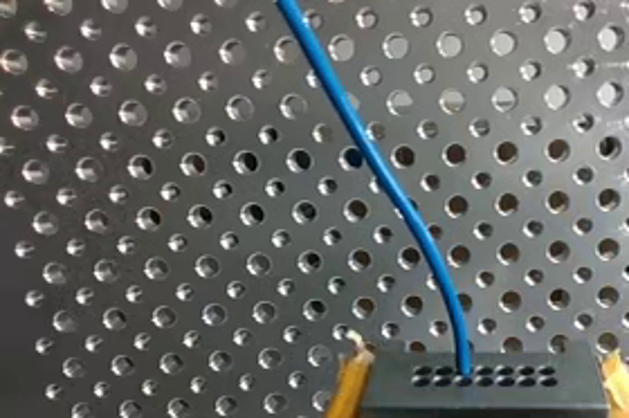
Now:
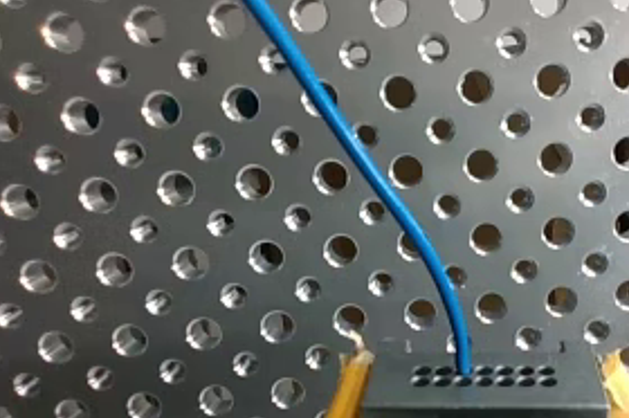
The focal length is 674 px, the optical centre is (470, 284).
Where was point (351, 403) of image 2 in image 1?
on the gripper
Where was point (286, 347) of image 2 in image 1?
hidden
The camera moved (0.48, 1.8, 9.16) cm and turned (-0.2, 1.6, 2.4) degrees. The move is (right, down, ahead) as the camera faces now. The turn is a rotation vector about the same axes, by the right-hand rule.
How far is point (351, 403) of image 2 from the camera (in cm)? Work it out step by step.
Same point in image 1: it moves with the camera, so can't triangulate
Estimated depth: about 11.6 cm
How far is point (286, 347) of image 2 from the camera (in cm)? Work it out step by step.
Same point in image 1: hidden, so can't triangulate
Estimated depth: about 19.1 cm
